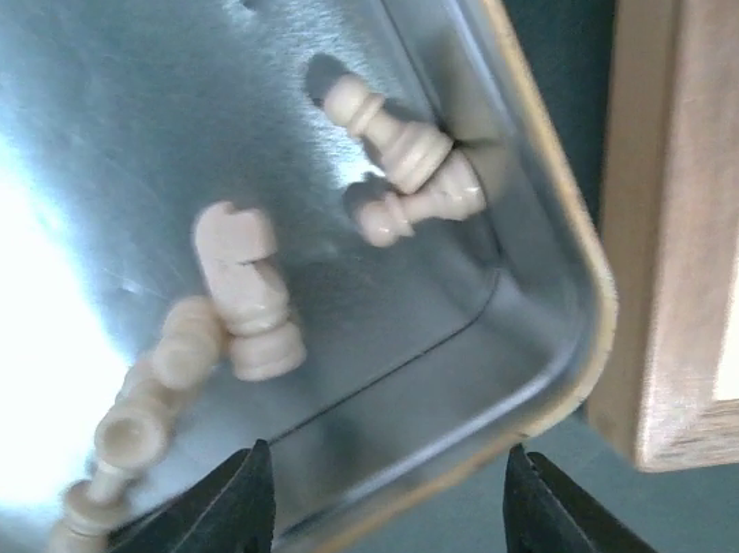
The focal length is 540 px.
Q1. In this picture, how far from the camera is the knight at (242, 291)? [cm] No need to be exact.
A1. 12 cm

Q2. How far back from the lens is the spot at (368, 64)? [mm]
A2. 121 mm

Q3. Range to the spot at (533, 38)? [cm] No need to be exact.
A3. 13 cm

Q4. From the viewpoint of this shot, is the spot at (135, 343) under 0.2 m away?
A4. Yes

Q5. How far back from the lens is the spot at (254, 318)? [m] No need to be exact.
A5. 0.12 m

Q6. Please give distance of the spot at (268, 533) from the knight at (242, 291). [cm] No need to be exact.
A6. 5 cm

